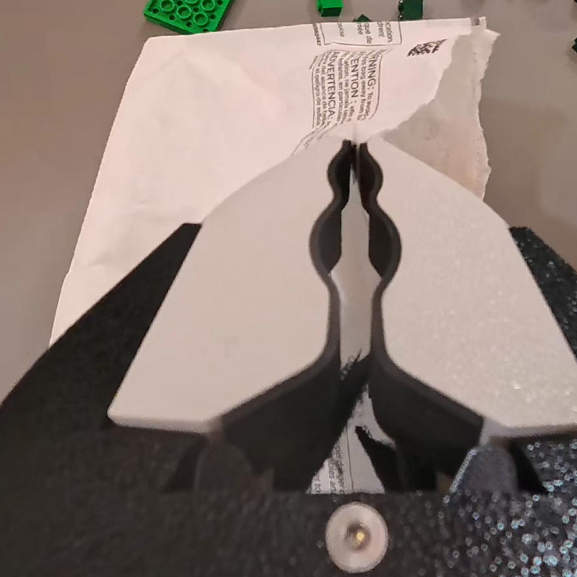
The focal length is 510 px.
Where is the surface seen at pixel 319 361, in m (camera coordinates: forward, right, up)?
(0.075, 0.005, -0.009)

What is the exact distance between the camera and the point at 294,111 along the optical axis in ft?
0.59

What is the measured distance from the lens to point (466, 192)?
9.9 centimetres

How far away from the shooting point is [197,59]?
0.20m

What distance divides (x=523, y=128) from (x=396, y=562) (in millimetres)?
233

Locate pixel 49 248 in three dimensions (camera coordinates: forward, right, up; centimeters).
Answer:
(22.2, -9.5, 2.0)

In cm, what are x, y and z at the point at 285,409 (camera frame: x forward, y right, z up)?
(7.4, 0.0, -1.5)

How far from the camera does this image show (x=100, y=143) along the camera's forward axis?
22.3 cm

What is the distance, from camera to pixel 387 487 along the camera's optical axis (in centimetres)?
22.7

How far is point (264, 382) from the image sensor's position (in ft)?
0.24

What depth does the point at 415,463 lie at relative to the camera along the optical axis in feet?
0.74

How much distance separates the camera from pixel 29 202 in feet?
0.73

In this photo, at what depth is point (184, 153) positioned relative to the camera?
0.20 m

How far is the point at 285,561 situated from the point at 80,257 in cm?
17.5
